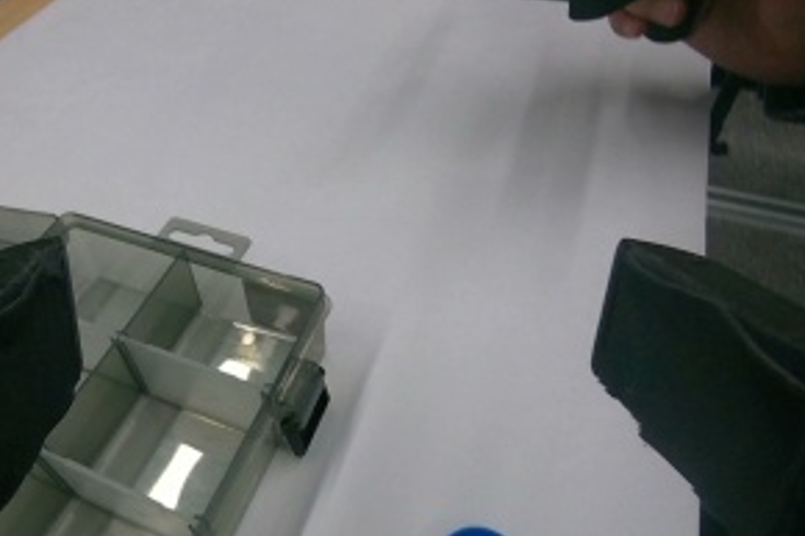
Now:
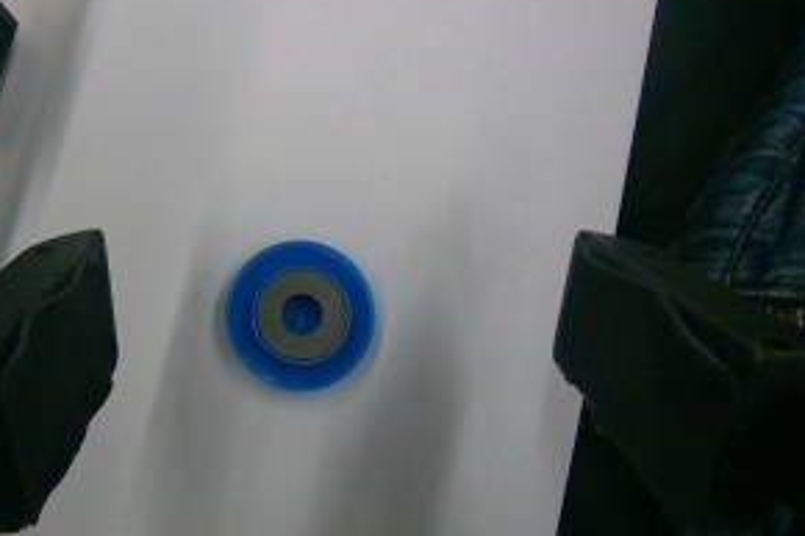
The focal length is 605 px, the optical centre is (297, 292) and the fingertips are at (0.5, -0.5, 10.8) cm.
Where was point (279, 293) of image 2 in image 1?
out of view
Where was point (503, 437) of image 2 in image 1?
out of view
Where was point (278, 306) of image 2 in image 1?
out of view
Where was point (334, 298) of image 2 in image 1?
out of view
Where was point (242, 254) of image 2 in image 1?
[444, 532]
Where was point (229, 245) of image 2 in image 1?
[436, 529]
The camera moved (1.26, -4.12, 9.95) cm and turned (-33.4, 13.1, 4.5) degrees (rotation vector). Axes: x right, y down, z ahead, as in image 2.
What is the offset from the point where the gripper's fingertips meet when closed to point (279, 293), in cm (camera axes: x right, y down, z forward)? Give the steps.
Match in image 1: out of view, so can't triangulate
Depth ~ 11.9 cm
Right of the camera = (x - centre x) * depth / focal length = (279 - 297) * 11.9 / 605 = -0.4 cm
Down from the camera = (y - centre y) * depth / focal length = (293 - 292) * 11.9 / 605 = 0.0 cm
From the fingertips = (right, down, depth) - fingertips = (-0.4, 0.0, 11.9) - (0.5, -0.5, 10.8) = (-0.9, 0.5, 1.1) cm
Between the fingers? maybe
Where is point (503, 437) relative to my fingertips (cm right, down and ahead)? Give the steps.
Match in image 1: out of view, so can't triangulate
Depth ~ 12.6 cm
Right of the camera = (x - centre x) * depth / focal length = (503 - 297) * 12.6 / 605 = 4.3 cm
Down from the camera = (y - centre y) * depth / focal length = (437 - 292) * 12.6 / 605 = 3.0 cm
From the fingertips = (right, down, depth) - fingertips = (4.3, 3.0, 12.6) - (0.5, -0.5, 10.8) = (3.8, 3.5, 1.8) cm
Between the fingers? no
